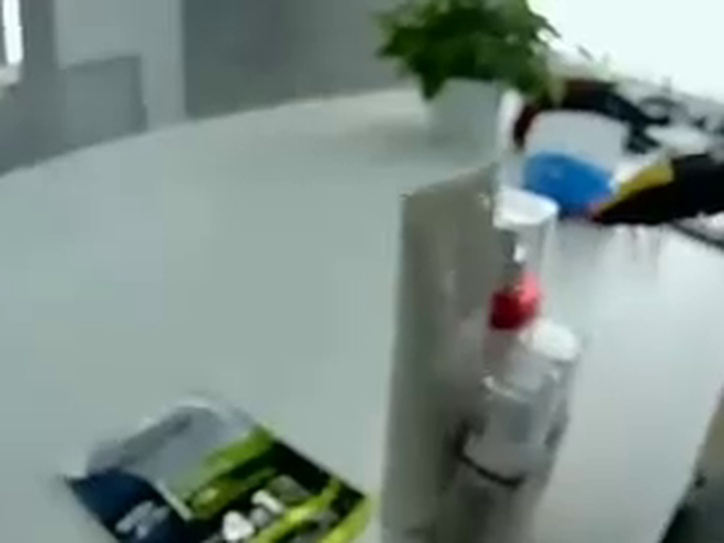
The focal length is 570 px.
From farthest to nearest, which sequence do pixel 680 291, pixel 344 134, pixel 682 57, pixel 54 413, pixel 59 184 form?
pixel 682 57
pixel 344 134
pixel 59 184
pixel 680 291
pixel 54 413

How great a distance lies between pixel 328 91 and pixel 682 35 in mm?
1766

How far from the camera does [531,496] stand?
0.225 metres

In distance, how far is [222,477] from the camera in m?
0.293

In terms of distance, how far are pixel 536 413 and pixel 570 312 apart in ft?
1.051

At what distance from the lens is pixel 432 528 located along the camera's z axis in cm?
23.0

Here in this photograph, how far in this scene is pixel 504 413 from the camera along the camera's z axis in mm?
193

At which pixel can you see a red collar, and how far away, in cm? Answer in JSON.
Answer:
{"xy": [515, 302], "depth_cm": 22.9}

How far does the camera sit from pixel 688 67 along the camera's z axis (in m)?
1.828

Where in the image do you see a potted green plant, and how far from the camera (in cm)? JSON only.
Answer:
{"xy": [472, 35], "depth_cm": 92.9}

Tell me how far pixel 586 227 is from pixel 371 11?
7.437 ft

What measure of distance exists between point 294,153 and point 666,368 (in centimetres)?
71.0

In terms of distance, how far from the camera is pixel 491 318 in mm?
230

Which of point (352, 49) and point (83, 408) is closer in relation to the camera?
point (83, 408)

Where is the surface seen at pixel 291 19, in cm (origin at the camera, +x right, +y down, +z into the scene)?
(-35.6, -137.7, 283.7)

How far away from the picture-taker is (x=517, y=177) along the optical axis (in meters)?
0.871

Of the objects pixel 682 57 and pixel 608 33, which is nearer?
pixel 682 57

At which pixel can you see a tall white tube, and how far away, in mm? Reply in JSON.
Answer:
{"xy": [435, 355], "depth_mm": 188}

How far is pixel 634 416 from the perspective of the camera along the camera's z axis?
0.357 metres

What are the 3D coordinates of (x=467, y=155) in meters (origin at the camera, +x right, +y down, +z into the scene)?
(0.182, -0.206, 0.968)
